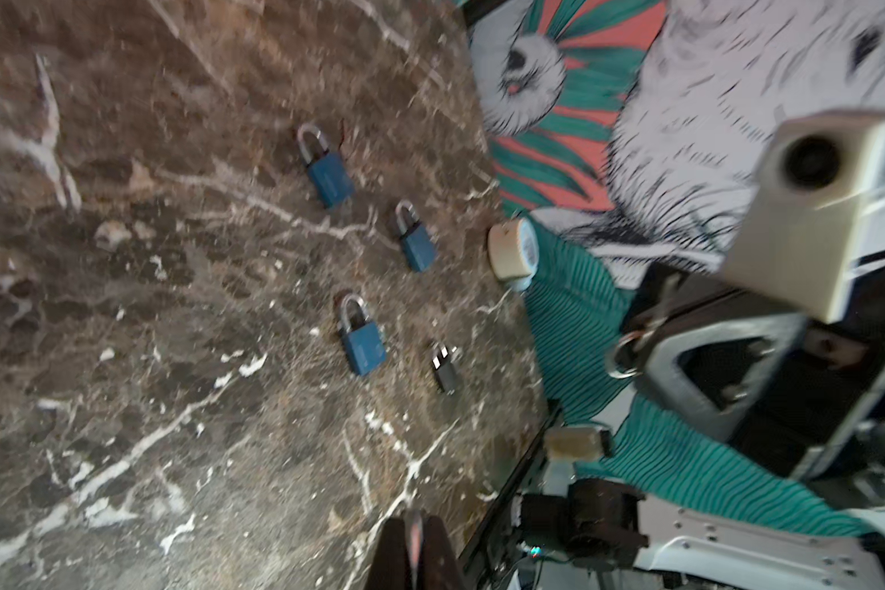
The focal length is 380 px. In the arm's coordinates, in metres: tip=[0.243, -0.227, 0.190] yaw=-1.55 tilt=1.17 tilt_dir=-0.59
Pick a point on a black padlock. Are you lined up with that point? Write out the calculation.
Black padlock: at (447, 376)
Spot straight below the gripper: (122, 516)
Gap right in the picture ≈ 0.278 m
Gap up in the picture ≈ 0.118 m
Picture right, in the arm's axes = (cos(yaw), sin(yaw)) = (cos(-1.55), sin(-1.55)) = (0.021, -1.000)
Picture up, in the arm's axes = (-sin(yaw), cos(yaw)) = (1.000, 0.021)
Move = gap right × picture right + gap up × picture up = 0.278 × (0.021, -1.000) + 0.118 × (1.000, 0.021) = (0.124, -0.276) m
New position = tip + move = (0.243, -0.227) + (0.124, -0.276) = (0.367, -0.503) m
Length of the move = √(0.124² + (-0.276)²) = 0.303 m
Lined up (within 0.02 m)? 0.303 ≥ 0.02, so no
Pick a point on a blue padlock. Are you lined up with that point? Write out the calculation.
Blue padlock: at (420, 252)
Spot straight below the gripper: (122, 516)
Gap right in the picture ≈ 0.213 m
Gap up in the picture ≈ 0.232 m
Picture right, in the arm's axes = (cos(yaw), sin(yaw)) = (cos(-1.55), sin(-1.55)) = (0.021, -1.000)
Picture up, in the arm's axes = (-sin(yaw), cos(yaw)) = (1.000, 0.021)
Move = gap right × picture right + gap up × picture up = 0.213 × (0.021, -1.000) + 0.232 × (1.000, 0.021) = (0.236, -0.208) m
New position = tip + move = (0.243, -0.227) + (0.236, -0.208) = (0.479, -0.435) m
Length of the move = √(0.236² + (-0.208)²) = 0.315 m
Lined up (within 0.02 m)? 0.315 ≥ 0.02, so no
